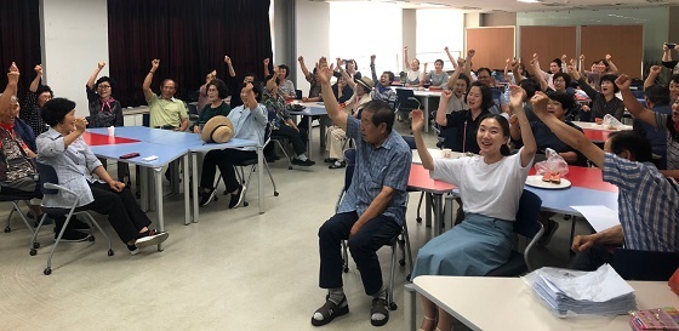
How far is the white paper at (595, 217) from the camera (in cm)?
321.7
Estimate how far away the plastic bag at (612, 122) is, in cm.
605.9
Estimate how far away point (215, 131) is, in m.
5.645
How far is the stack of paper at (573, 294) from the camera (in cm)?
208.0
